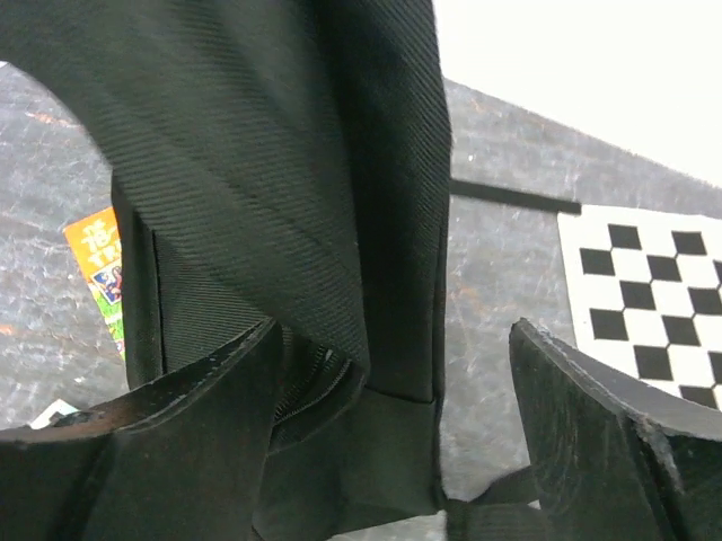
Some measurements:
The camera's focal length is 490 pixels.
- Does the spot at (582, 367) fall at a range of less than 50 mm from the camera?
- No.
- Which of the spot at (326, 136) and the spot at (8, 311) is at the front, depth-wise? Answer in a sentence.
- The nearer to the camera, of the spot at (326, 136) and the spot at (8, 311), is the spot at (326, 136).
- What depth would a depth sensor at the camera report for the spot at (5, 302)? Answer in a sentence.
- From the lens, the spot at (5, 302) is about 461 mm away.
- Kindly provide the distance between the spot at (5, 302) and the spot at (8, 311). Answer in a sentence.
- The actual distance between the spot at (5, 302) and the spot at (8, 311) is close to 11 mm.
